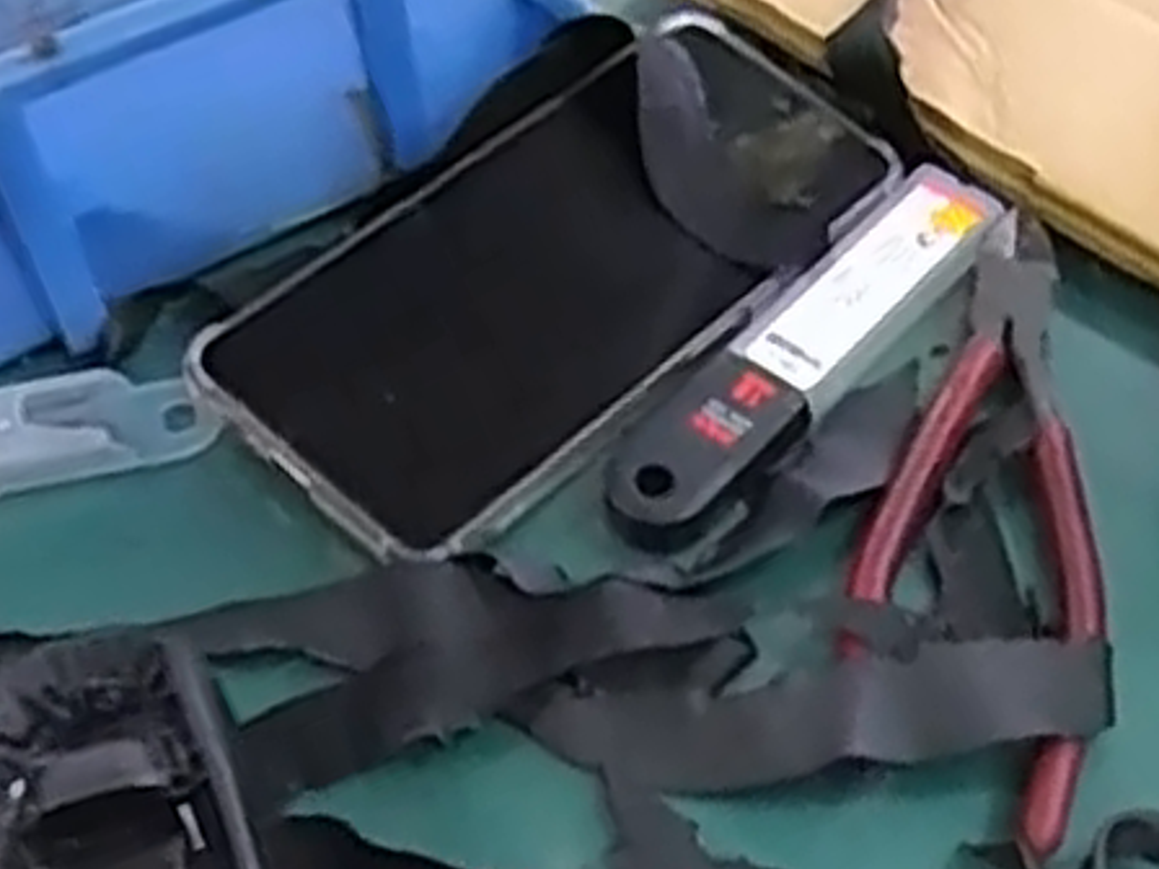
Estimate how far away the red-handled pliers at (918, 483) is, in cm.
36.7
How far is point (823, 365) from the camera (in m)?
0.385
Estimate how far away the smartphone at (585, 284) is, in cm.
38.9
